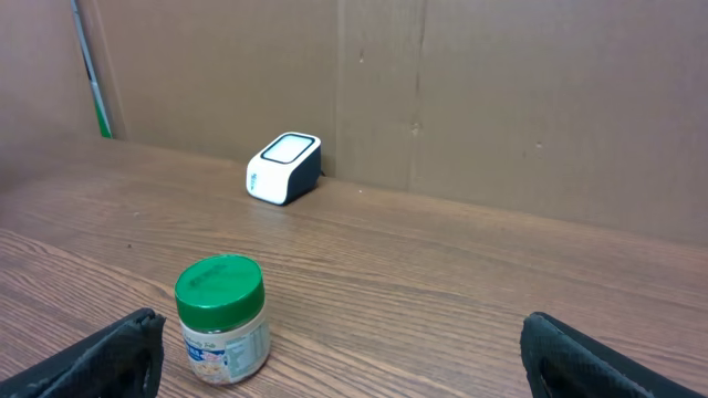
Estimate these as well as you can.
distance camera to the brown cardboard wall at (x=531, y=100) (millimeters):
520
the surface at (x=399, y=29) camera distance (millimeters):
558
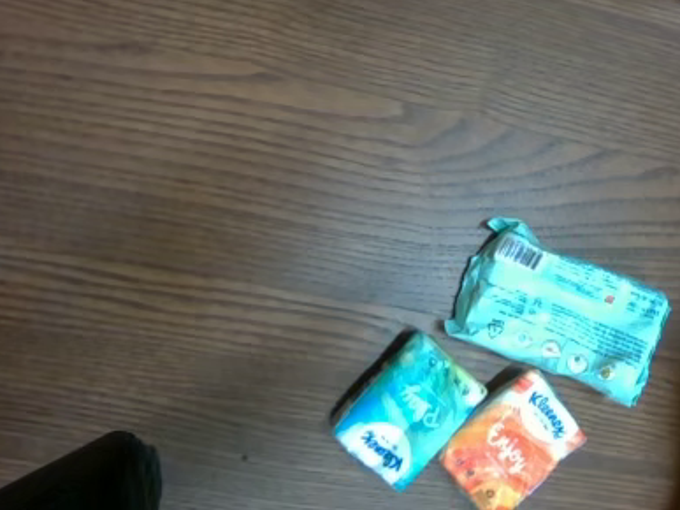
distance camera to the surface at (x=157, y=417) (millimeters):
330
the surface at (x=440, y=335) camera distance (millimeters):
336
